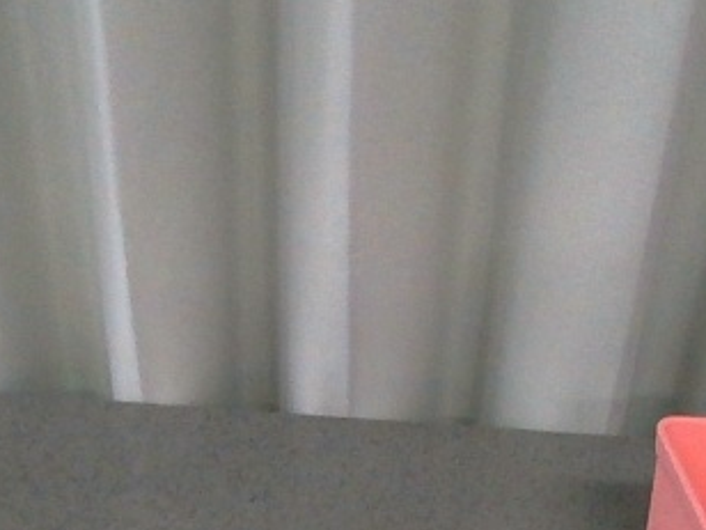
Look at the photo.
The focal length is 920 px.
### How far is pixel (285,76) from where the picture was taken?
0.61 m

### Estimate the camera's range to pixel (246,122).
0.64 m

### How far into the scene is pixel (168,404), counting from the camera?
0.70 m

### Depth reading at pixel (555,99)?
0.59 m

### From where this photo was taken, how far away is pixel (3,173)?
0.66 m

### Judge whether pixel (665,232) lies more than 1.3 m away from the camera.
nope

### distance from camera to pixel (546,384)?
0.67 m

